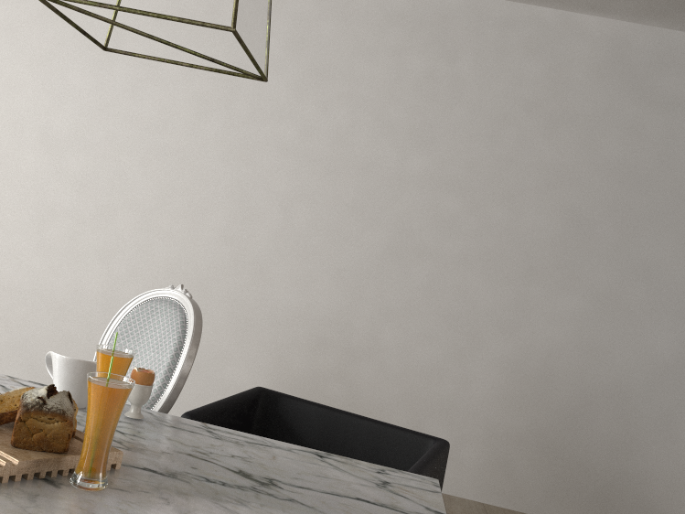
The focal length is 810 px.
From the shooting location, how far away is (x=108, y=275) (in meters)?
4.02

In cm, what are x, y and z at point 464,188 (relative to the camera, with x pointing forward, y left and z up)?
(393, -58, 33)

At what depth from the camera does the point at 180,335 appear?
80.8 inches

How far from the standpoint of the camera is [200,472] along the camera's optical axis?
138cm

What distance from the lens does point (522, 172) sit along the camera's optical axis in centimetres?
391

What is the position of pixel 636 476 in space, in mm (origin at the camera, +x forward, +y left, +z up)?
(3858, -1368, -1022)

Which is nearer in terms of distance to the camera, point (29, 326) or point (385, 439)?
point (385, 439)

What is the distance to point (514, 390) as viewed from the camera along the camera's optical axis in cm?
390

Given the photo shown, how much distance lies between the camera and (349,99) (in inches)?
156

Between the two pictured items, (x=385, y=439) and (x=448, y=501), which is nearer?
(x=385, y=439)

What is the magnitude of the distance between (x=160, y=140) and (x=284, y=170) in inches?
25.5

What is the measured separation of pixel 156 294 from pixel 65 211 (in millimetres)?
2073

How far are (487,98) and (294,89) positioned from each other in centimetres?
94

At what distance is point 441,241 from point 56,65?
2131mm

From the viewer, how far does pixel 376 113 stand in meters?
3.96

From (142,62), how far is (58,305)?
1.29 m

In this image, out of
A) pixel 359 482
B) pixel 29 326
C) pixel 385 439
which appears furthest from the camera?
pixel 29 326

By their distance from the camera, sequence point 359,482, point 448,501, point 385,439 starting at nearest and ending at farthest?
point 359,482, point 385,439, point 448,501

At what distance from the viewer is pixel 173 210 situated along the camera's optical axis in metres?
4.01

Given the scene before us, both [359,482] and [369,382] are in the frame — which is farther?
[369,382]

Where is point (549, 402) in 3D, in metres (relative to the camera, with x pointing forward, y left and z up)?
(3.89, -0.97, -0.69)

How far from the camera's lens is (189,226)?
4.00 metres

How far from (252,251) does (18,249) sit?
1.20 m
